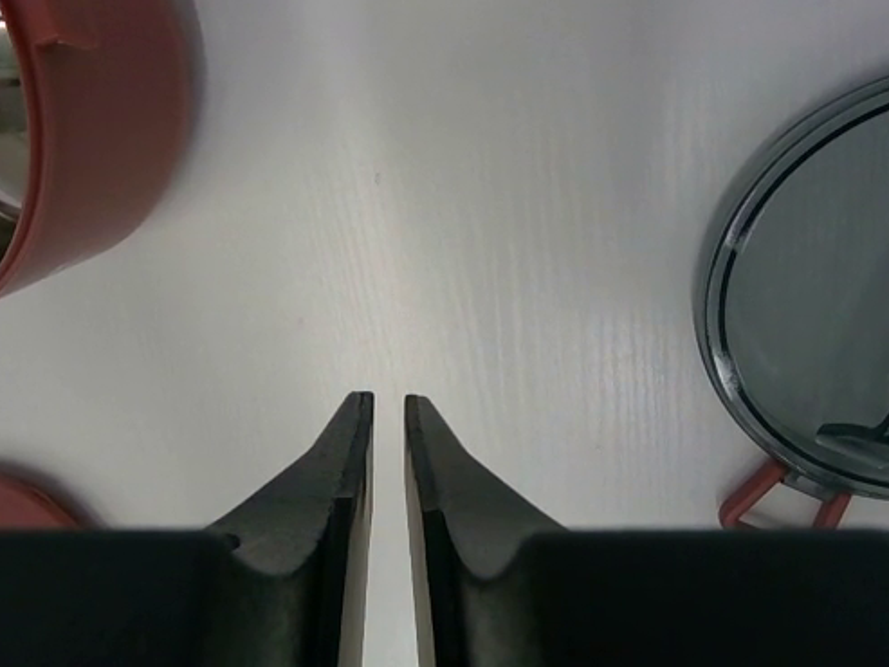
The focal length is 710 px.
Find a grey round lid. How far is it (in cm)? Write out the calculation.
Pixel: (830, 314)
Endpoints: (831, 105), (831, 485)
Span in pixels = 485 - 105 = 380 px
Physical span ≈ 12.8 cm
Depth = focal length × physical span / span in pixels = 710 × 12.8 / 380 = 23.9 cm
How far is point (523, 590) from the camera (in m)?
0.041
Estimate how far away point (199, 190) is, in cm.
28.2
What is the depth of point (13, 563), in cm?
3.3
